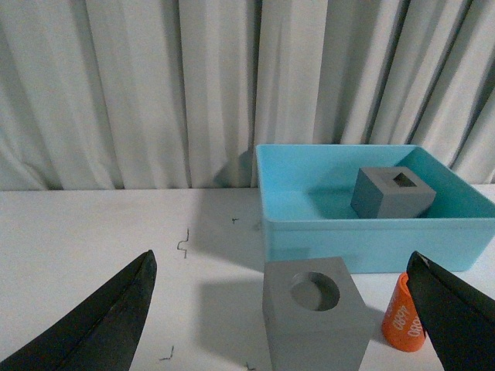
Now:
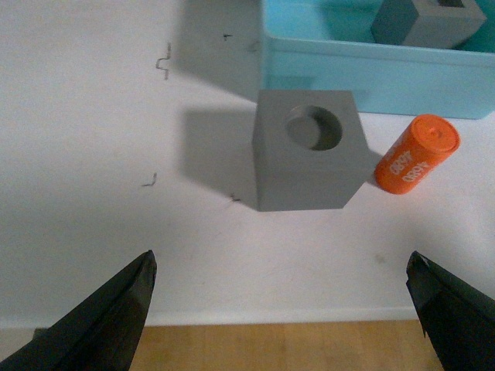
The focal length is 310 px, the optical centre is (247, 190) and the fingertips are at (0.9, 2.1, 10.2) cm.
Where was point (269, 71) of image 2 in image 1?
[271, 246]
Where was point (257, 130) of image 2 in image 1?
[265, 297]
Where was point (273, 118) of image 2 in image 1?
[278, 285]
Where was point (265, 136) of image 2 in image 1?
[273, 302]
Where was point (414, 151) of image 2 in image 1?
[409, 304]
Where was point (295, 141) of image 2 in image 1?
[299, 304]
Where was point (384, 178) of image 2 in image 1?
[392, 335]
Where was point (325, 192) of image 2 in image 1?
[335, 352]
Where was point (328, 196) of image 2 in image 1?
[339, 357]
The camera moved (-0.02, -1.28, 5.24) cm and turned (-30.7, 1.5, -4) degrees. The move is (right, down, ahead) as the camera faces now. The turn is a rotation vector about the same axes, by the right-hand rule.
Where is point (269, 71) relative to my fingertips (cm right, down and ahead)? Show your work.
Same point in image 1: (271, 246)
Lens distortion: small
Corrected for the turn = (271, 246) rotated by (30.7, -1.5, 4) degrees = (266, 76)
Shift in y = 76 - 71 = 5 px, too small to triangulate
Depth by eye ≈ 31.8 cm
Right of the camera = (x - centre x) · depth / focal length = (269 - 247) · 31.8 / 310 = 2.3 cm
Down from the camera = (y - centre y) · depth / focal length = (71 - 190) · 31.8 / 310 = -12.2 cm
Offset = (right, down, depth) - fingertips = (2.3, -12.2, 31.8) - (0.9, 2.1, 10.2) = (1.4, -14.3, 21.6) cm
Between the fingers? no
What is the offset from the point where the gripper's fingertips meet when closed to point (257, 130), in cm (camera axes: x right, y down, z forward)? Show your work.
Same point in image 1: (265, 297)
Lens distortion: small
Corrected for the turn = (265, 297) rotated by (30.7, -1.5, 4) degrees = (255, 127)
Shift in y = 127 - 130 = -3 px, too small to triangulate
Depth by eye ≈ 29.1 cm
Right of the camera = (x - centre x) · depth / focal length = (257 - 247) · 29.1 / 310 = 0.9 cm
Down from the camera = (y - centre y) · depth / focal length = (130 - 190) · 29.1 / 310 = -5.6 cm
Offset = (right, down, depth) - fingertips = (0.9, -5.6, 29.1) - (0.9, 2.1, 10.2) = (0.0, -7.7, 18.9) cm
Between the fingers? no
